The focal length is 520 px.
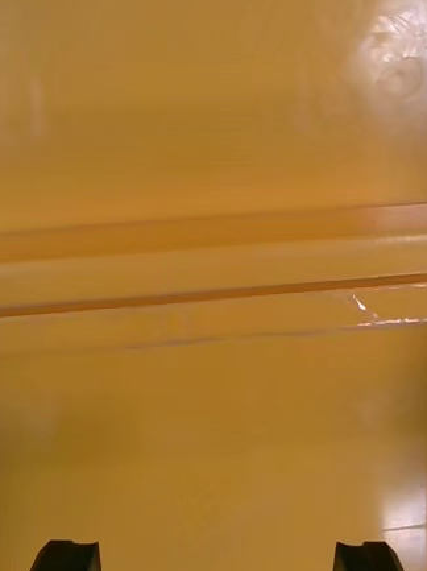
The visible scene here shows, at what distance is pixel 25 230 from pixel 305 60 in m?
0.145

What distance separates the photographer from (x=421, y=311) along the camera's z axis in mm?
187

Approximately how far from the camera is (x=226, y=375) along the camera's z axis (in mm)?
257

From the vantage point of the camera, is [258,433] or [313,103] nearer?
[313,103]

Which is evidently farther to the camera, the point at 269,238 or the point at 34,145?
the point at 34,145

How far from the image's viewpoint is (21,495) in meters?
0.267

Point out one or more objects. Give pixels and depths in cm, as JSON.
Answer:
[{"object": "yellow bin", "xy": [232, 82], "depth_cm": 22.8}]

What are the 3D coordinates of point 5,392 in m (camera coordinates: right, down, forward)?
(-0.102, 0.053, 0.255)

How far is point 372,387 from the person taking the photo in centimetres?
26.2

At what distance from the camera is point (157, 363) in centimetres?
25.5

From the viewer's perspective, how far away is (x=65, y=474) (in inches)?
10.45

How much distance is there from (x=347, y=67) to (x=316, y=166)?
4.4 cm

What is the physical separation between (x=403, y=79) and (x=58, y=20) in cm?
15.0

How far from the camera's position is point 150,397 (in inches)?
10.17

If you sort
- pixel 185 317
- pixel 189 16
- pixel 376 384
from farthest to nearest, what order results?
pixel 376 384 → pixel 189 16 → pixel 185 317

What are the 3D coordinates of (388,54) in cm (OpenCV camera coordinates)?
(7.6, -10.1, 22.8)

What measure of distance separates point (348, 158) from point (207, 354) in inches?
4.44

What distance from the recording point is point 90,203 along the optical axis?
0.779 ft
